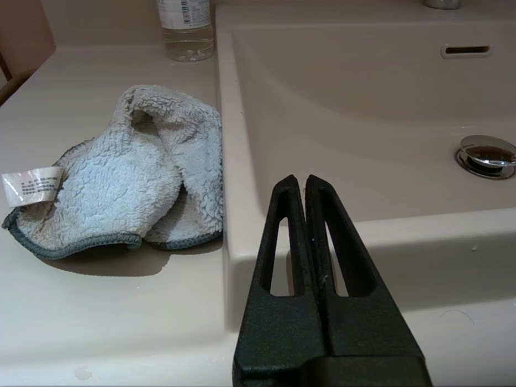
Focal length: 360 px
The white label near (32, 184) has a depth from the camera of 20 cm.
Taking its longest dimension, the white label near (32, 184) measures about 3 cm.
